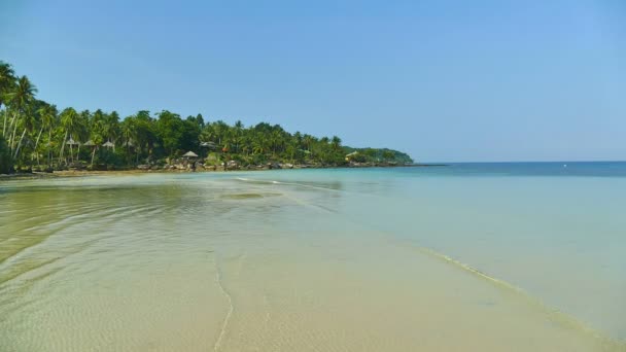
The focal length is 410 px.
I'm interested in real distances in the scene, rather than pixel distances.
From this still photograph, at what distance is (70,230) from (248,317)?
28.5ft

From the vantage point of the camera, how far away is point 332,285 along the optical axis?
6098 mm

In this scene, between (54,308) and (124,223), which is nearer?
(54,308)

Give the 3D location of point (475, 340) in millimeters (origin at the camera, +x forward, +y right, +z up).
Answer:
(4199, 1669, -1690)

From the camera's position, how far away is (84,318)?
182 inches

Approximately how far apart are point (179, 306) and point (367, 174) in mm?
73318

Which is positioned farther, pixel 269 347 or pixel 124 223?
pixel 124 223

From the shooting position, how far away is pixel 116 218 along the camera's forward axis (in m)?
13.5

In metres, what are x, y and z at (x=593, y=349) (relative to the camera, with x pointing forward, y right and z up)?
(4.04, 2.78, -1.72)

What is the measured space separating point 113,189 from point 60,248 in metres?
22.3

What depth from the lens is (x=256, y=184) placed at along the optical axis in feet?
124

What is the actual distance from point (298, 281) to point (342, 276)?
78 centimetres

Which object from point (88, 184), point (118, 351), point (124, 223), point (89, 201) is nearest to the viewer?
point (118, 351)

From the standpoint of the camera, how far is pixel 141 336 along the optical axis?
13.6 ft

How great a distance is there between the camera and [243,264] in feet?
24.2

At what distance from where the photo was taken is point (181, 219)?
44.1ft

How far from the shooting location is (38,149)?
2795 inches

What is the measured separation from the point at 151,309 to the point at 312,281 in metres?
2.38

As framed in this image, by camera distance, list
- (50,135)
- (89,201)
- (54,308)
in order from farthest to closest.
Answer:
(50,135) → (89,201) → (54,308)

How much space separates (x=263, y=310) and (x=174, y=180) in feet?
145

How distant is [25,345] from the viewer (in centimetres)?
396

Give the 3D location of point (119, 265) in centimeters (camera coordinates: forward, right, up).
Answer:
(719, -340, -157)
